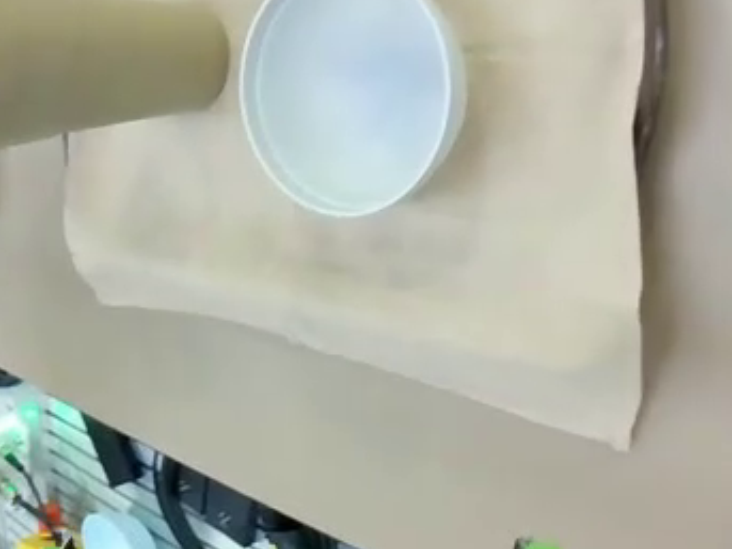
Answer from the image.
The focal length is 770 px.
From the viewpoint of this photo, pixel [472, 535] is 40.8 centimeters away.
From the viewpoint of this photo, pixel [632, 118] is 29.5 centimeters away.
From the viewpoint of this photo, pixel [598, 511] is 36.1 centimeters away.
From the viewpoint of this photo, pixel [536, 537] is 38.6 centimeters away.
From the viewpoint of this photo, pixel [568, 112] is 32.7 centimeters away.
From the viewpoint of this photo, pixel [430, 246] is 37.6 centimeters away.
